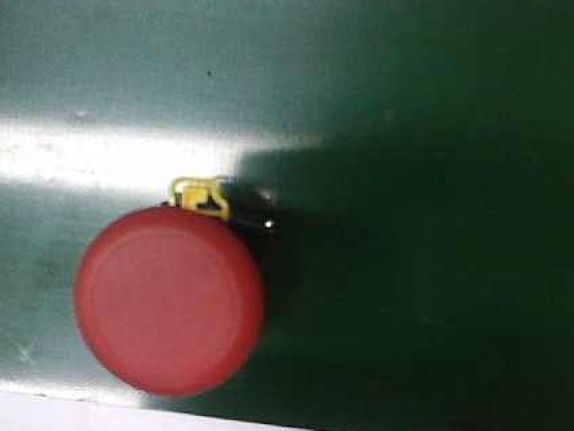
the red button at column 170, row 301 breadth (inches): 1.5
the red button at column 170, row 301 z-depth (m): 0.132
